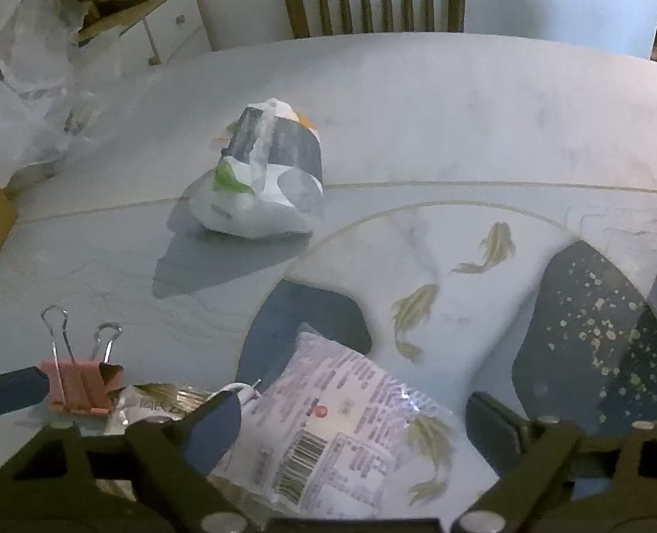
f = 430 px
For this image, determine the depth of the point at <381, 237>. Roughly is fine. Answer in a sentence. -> That's 0.28 m.
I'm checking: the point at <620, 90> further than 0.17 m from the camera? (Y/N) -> Y.
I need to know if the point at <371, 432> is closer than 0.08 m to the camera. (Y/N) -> N.
